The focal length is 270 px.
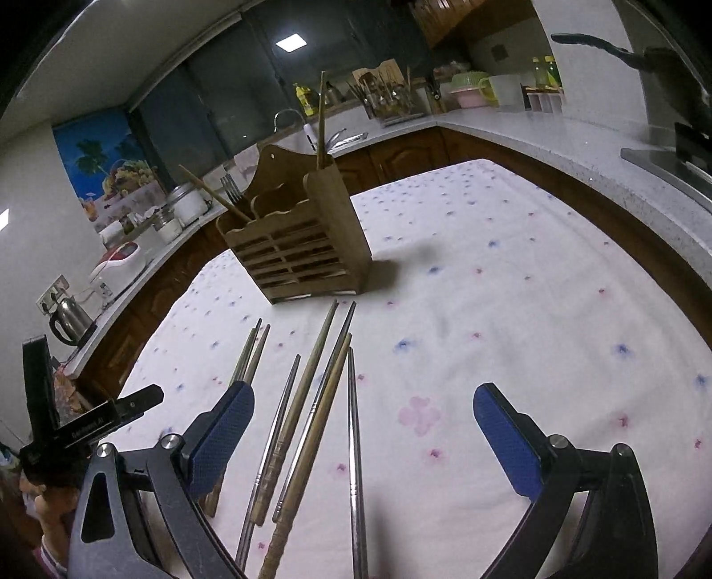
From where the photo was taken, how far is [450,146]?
1016mm

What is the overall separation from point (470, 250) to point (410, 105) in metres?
1.455

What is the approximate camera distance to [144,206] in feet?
5.182

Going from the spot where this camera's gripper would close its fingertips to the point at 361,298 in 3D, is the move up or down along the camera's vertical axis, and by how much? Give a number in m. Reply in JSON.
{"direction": "up", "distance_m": 0.044}

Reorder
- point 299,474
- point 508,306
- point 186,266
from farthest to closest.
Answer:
point 186,266
point 508,306
point 299,474

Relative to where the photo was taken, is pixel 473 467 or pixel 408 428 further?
pixel 408 428

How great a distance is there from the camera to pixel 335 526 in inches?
5.00

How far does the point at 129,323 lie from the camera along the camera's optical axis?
33.42 inches

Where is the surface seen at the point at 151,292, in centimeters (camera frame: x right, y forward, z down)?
(-98.4, 100.3, -6.2)

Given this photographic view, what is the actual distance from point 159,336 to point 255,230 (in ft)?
1.234

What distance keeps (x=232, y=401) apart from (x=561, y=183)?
0.497 metres

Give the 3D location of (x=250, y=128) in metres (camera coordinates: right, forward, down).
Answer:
(-0.827, 1.602, -1.320)

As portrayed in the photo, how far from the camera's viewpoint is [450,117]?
96.2 centimetres

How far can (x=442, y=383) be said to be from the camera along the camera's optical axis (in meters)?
0.180

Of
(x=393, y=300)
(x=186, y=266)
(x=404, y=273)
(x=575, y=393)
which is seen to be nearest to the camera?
(x=575, y=393)

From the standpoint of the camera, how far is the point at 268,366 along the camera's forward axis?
263 millimetres

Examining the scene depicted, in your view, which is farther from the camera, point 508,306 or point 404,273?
point 404,273

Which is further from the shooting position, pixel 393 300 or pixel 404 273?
pixel 404 273

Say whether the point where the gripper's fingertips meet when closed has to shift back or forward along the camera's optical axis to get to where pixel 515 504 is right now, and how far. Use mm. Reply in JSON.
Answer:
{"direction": "back", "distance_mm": 29}

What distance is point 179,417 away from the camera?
25.2 centimetres

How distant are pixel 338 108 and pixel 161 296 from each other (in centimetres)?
149.6

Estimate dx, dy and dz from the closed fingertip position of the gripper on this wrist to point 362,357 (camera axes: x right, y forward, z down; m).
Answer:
(0.000, 0.099, 0.007)

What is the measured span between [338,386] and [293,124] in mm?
1836

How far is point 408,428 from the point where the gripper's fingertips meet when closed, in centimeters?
6.3

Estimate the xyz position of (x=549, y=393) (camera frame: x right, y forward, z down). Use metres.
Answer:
(0.119, 0.138, 0.055)

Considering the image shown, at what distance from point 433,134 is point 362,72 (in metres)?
0.649

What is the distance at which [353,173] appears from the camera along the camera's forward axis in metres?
1.207
